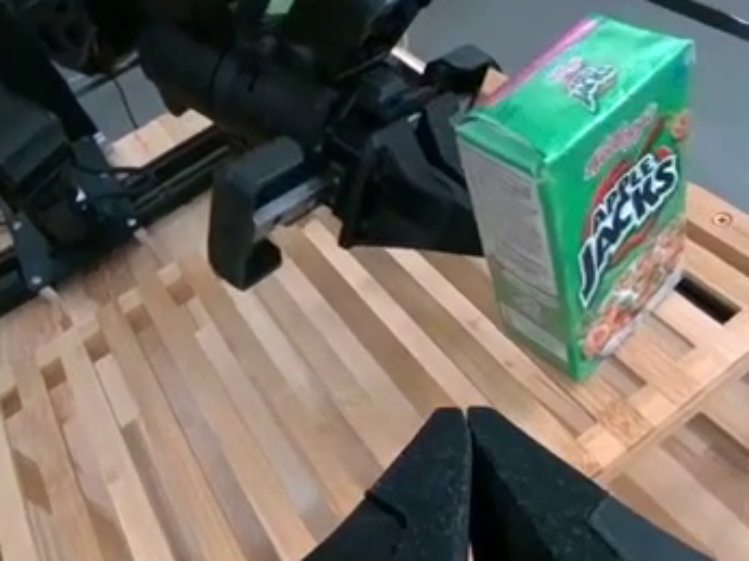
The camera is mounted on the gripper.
What is the true length of the green box @ (587, 183), not its size in pixels?
Best guess, 5.2 inches.
i need the depth for the green box @ (587, 183)
About 8.9 inches from the camera.
